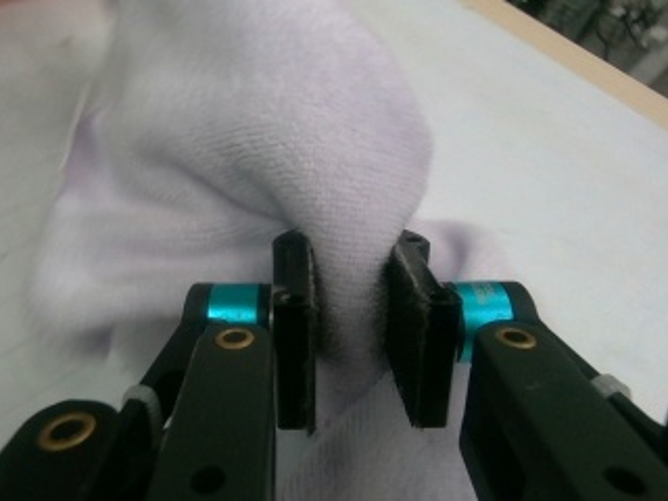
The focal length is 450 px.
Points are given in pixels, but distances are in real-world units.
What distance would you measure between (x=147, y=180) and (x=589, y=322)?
0.581ft

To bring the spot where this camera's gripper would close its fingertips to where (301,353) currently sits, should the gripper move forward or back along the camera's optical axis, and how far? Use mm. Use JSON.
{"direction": "back", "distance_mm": 32}

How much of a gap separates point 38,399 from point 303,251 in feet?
0.356

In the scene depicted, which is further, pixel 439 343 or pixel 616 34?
pixel 616 34

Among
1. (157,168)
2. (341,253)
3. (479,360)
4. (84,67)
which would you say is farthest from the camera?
(84,67)

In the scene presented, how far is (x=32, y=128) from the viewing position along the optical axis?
0.201 m

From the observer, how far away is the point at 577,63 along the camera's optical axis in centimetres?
31.5

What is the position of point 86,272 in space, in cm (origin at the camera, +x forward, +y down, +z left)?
(14.4, 0.7, 8.2)

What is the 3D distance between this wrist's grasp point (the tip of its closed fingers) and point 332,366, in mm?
24

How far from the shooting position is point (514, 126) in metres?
0.254

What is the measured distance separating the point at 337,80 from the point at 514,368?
84mm

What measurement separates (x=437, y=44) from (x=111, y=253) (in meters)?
0.241

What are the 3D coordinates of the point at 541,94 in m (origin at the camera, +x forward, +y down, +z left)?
(0.275, -0.091, -0.121)

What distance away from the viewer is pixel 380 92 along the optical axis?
124 millimetres

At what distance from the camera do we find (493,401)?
66 millimetres

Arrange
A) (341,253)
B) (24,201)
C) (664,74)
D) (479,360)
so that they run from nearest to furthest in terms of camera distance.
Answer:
(479,360) → (341,253) → (24,201) → (664,74)

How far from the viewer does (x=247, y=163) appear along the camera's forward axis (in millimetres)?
112

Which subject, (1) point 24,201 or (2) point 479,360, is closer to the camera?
(2) point 479,360

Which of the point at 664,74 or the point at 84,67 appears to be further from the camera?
the point at 664,74

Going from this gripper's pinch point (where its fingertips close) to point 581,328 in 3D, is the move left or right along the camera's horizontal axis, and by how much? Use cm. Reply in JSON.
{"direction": "right", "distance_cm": 9.8}

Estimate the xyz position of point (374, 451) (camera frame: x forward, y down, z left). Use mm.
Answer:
(126, 56, -11)

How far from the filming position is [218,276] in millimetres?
129

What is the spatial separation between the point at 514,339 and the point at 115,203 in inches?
5.27

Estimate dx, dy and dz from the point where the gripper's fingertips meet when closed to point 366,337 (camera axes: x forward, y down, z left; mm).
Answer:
(1, 13, -8)

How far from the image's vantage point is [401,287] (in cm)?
9.5

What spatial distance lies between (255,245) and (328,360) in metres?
0.038

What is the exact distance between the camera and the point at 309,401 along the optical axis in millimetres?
84
